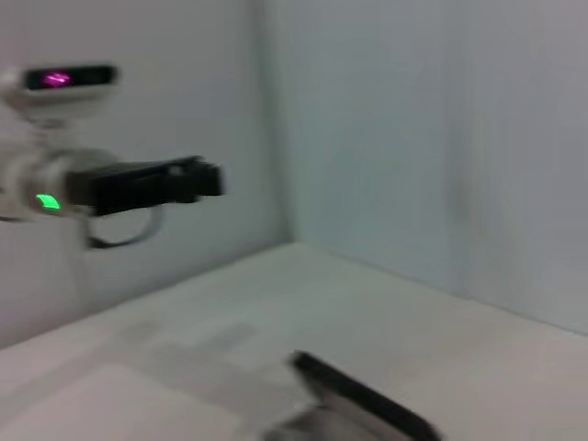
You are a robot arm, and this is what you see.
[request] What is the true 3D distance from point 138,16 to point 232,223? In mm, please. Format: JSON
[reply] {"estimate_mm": 387}
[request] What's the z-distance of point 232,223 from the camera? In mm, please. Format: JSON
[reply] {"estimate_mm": 1044}
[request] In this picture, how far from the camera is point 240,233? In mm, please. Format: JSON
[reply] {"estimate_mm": 1059}
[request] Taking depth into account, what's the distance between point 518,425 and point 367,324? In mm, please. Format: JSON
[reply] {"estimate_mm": 237}
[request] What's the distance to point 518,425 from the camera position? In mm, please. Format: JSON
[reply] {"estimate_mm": 504}
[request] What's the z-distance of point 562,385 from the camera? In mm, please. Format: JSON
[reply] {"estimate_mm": 544}
